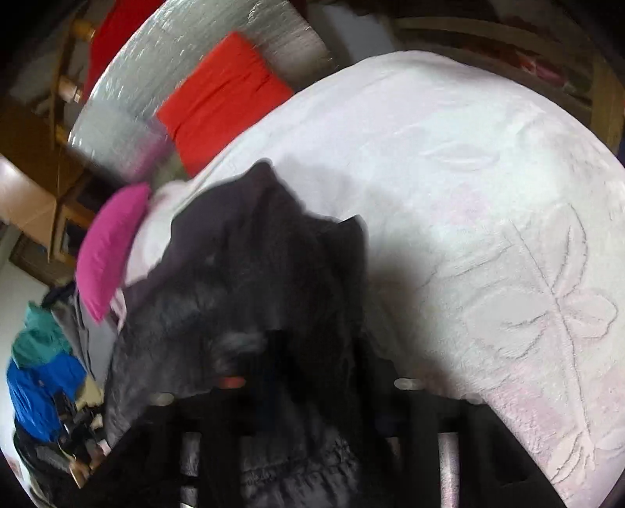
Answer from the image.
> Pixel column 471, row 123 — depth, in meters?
0.150 meters
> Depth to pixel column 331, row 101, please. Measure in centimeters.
30.7 centimeters
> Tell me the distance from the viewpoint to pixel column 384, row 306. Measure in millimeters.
140 millimeters
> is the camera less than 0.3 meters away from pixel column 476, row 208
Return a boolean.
True
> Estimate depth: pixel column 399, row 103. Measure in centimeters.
21.4 centimeters
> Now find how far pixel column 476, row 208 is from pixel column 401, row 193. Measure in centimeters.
5.8 centimeters
